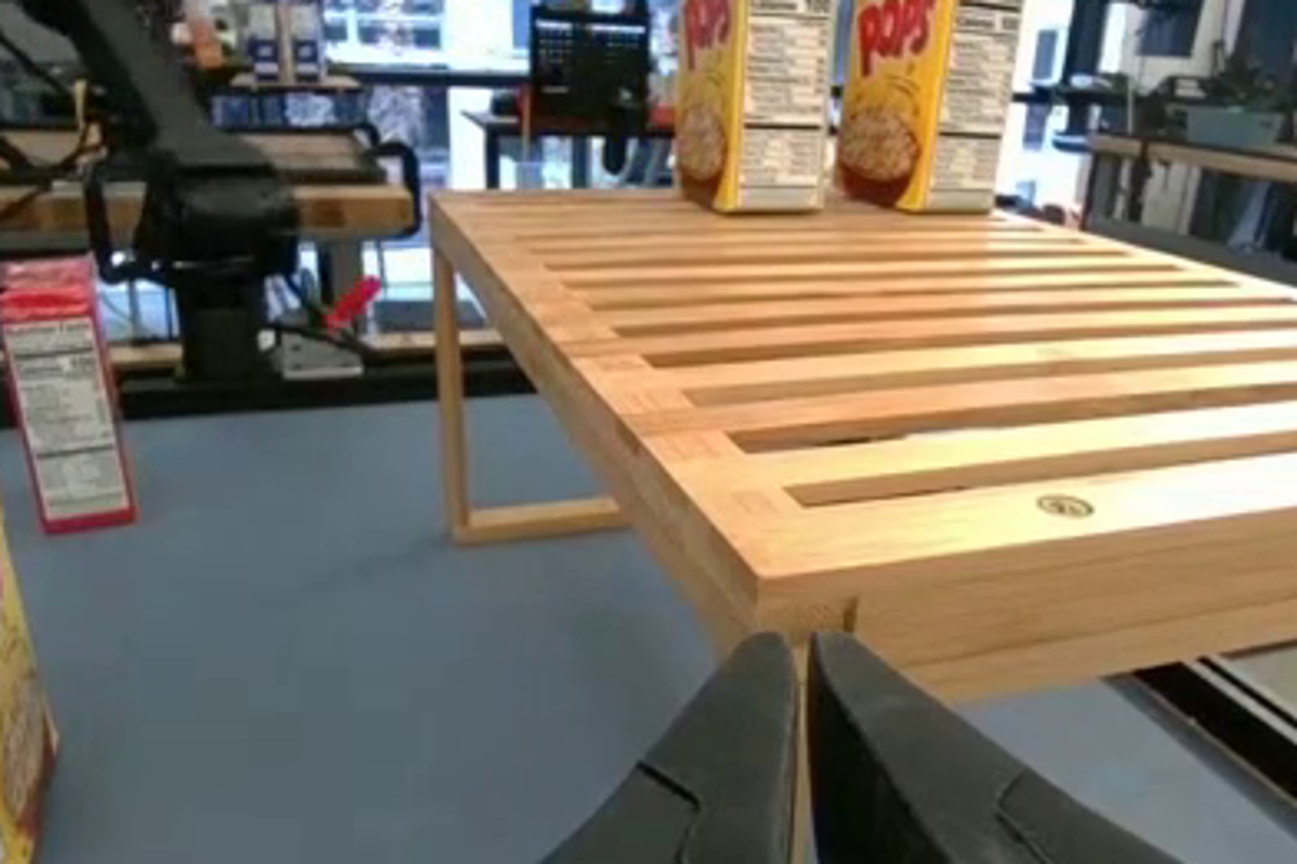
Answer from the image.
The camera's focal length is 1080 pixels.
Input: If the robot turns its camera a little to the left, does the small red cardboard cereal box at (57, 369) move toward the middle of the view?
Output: yes
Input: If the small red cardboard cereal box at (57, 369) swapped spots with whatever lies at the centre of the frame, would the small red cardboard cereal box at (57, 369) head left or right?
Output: right
